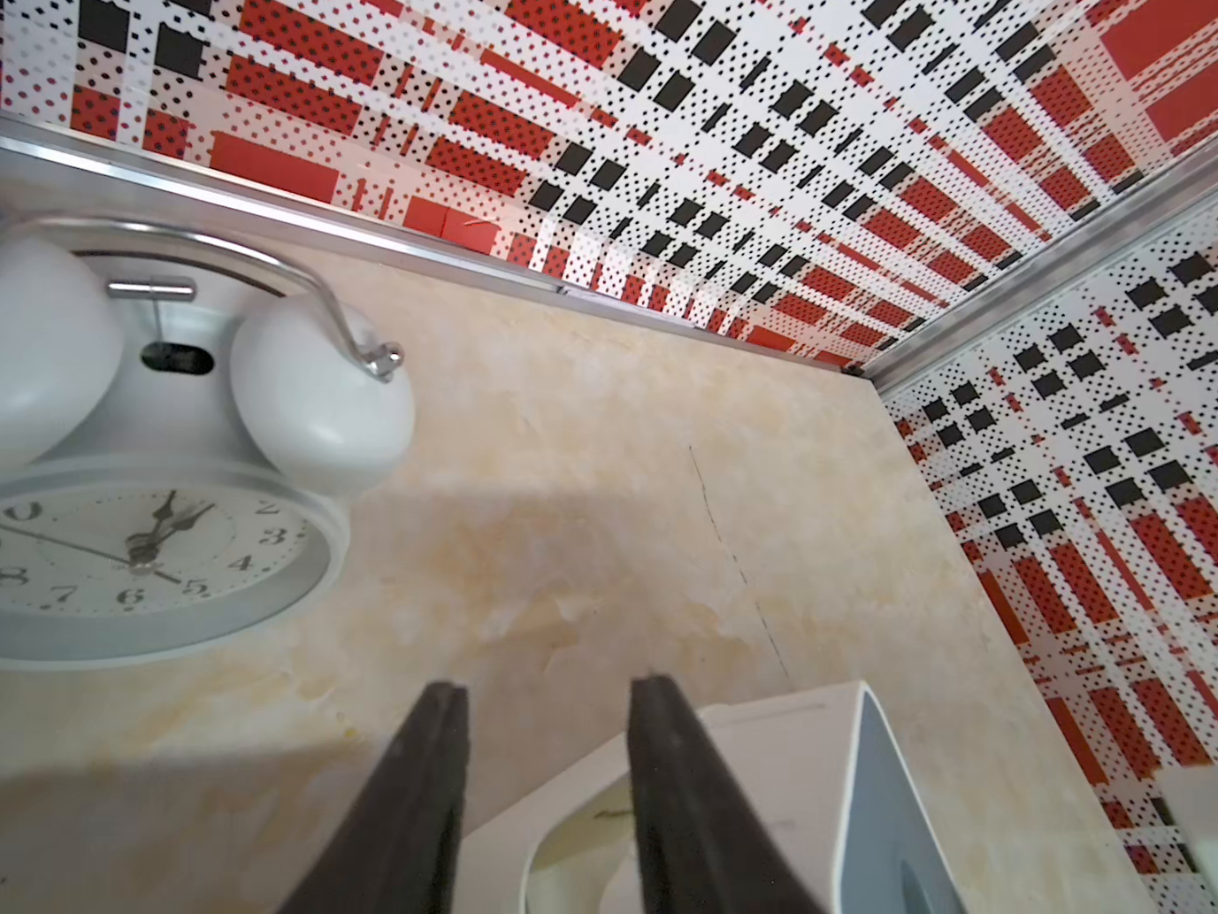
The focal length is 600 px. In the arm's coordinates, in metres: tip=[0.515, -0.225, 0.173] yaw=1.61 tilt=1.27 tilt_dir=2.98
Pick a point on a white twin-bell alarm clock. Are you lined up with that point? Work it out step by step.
White twin-bell alarm clock: pixel (112, 429)
Going straight down, the gripper lands at: (277, 840)
Offset right in the picture ≈ -0.078 m
Offset up in the picture ≈ 0.047 m
Picture right, in the arm's axes = (cos(yaw), sin(yaw)) = (cos(1.61), sin(1.61)) = (-0.039, 0.999)
Picture up, in the arm's axes = (-sin(yaw), cos(yaw)) = (-0.999, -0.039)
Move = offset right × picture right + offset up × picture up = -0.078 × (-0.039, 0.999) + 0.047 × (-0.999, -0.039) = (-0.044, -0.080) m
Goal = tip + move = (0.515, -0.225) + (-0.044, -0.080) = (0.471, -0.305) m
Length of the move = √((-0.044)² + (-0.080)²) = 0.091 m
Lined up (within 0.02 m)? 0.091 ≥ 0.02, so no
